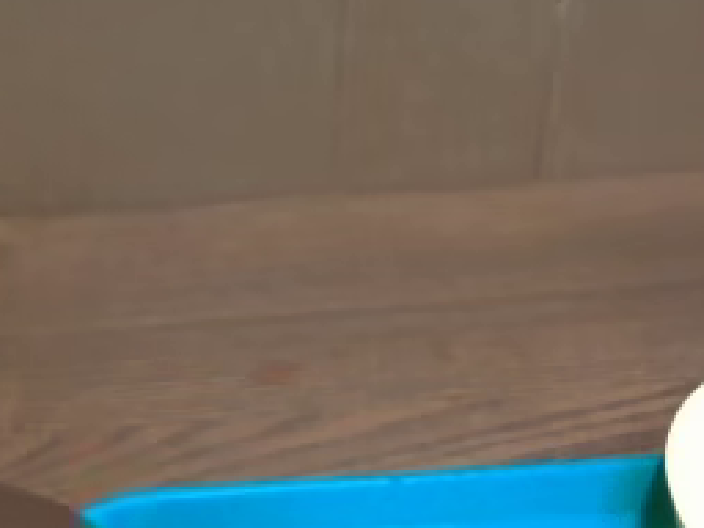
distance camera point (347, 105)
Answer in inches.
roughly 24.8 in

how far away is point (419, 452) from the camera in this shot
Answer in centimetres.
roughly 39.1 cm

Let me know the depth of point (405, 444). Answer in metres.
roughly 0.397 m

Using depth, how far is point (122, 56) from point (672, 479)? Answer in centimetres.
roughly 41.3 cm

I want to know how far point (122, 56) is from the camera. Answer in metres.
roughly 0.576 m

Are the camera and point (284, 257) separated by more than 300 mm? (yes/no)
yes

